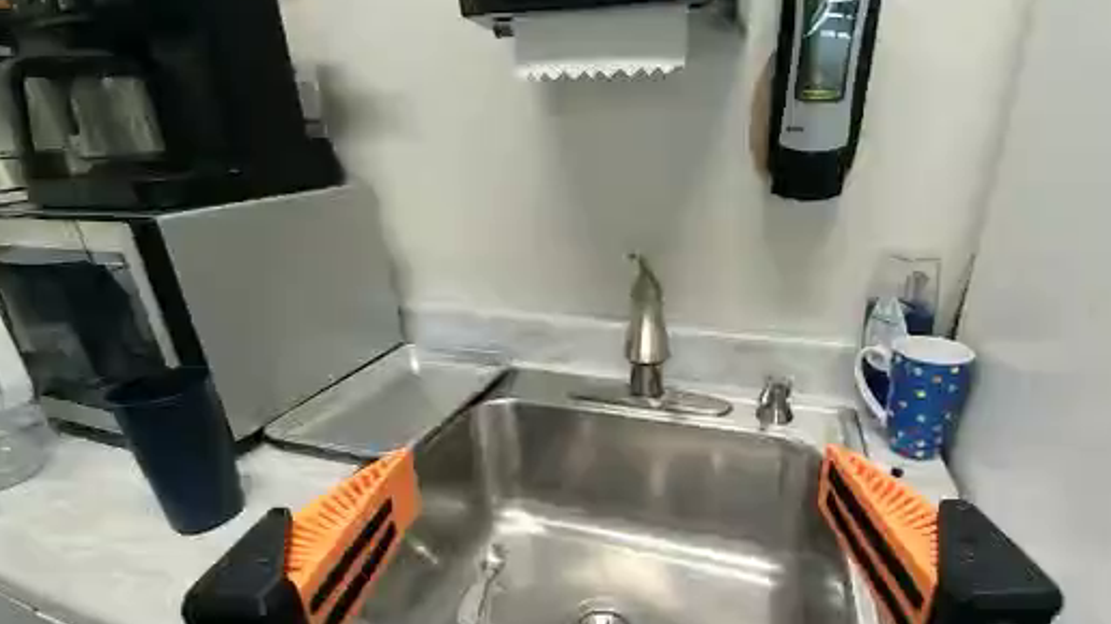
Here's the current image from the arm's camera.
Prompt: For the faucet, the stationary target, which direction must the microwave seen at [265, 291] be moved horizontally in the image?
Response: right

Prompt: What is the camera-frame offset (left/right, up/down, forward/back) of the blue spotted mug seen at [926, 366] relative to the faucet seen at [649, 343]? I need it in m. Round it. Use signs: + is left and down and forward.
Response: -0.31, 0.03, -0.15

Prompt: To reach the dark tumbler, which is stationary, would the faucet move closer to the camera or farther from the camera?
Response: closer

